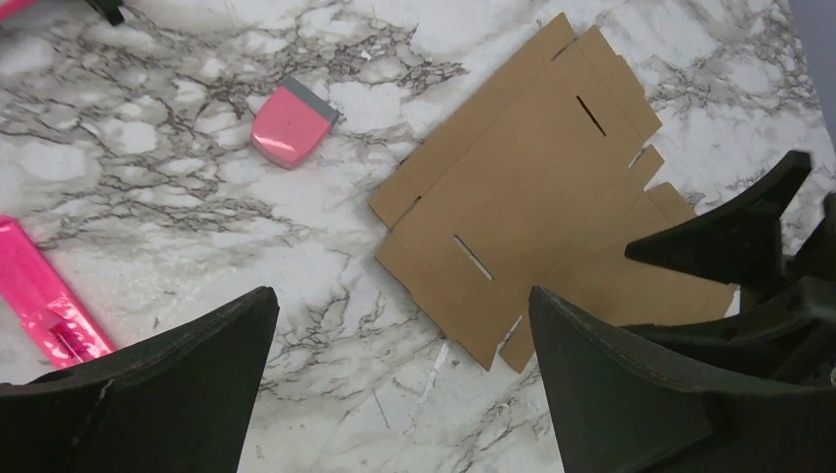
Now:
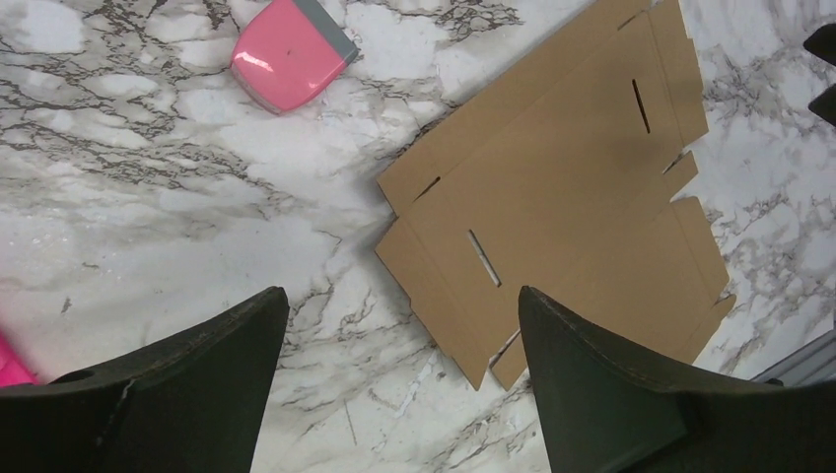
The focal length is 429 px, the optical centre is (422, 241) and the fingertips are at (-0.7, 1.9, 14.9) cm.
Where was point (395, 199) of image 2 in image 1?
[386, 217]
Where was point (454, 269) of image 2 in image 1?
[449, 269]
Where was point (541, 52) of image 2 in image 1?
[488, 89]
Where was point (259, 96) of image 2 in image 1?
[273, 157]
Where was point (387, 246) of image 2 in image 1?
[386, 254]
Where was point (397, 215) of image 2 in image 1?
[391, 230]
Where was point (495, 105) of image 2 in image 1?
[457, 135]
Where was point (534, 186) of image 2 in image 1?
[507, 193]
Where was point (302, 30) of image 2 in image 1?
[296, 107]
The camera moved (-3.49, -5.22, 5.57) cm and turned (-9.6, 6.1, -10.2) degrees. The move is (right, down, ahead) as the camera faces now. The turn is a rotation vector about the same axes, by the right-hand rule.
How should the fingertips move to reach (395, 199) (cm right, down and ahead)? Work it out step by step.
Same point in image 1: (386, 217)
Lens distortion: small
With the camera's turn undone = (386, 217) rotated by (9.6, -6.1, 10.2) degrees = (350, 132)
Disparity in y = 132 − 199 = -67 px
Pixels from centre = 132 − 241 = -109 px
Depth = (focal length × move down − pixels from centre × move ahead) ÷ disparity = (429 × (-5.22) − (-109) × 5.57) ÷ (-67) = (-2239.38 − (-607.13)) ÷ (-67) = -1632.25 ÷ (-67) = 24.4 cm
Right of the camera = (x − centre x) × depth ÷ focal length = (395 − 422) × 24.4 ÷ 429 = -1.5 cm
Down from the camera = (y − centre y) × depth ÷ focal length = (199 − 241) × 24.4 ÷ 429 = -2.4 cm
From the fingertips = (right, down, depth) − fingertips = (-1.5, -2.4, 24.4) − (-0.7, 1.9, 14.9) = (-0.8, -4.3, 9.5) cm
Between the fingers? no
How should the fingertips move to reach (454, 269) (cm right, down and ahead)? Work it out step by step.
Same point in image 1: (449, 269)
Lens distortion: small
With the camera's turn undone = (449, 269) rotated by (9.6, -6.1, 10.2) degrees = (404, 198)
Disparity in y = 198 − 269 = -71 px
Pixels from centre = 198 − 241 = -43 px
Depth = (focal length × move down − pixels from centre × move ahead) ÷ disparity = (429 × (-5.22) − (-43) × 5.57) ÷ (-71) = (-2239.38 − (-239.51)) ÷ (-71) = -1999.87 ÷ (-71) = 28.2 cm
Right of the camera = (x − centre x) × depth ÷ focal length = (454 − 422) × 28.2 ÷ 429 = 2.1 cm
Down from the camera = (y − centre y) × depth ÷ focal length = (269 − 241) × 28.2 ÷ 429 = 1.8 cm
From the fingertips = (right, down, depth) − fingertips = (2.1, 1.8, 28.2) − (-0.7, 1.9, 14.9) = (2.8, -0.1, 13.3) cm
Between the fingers? no
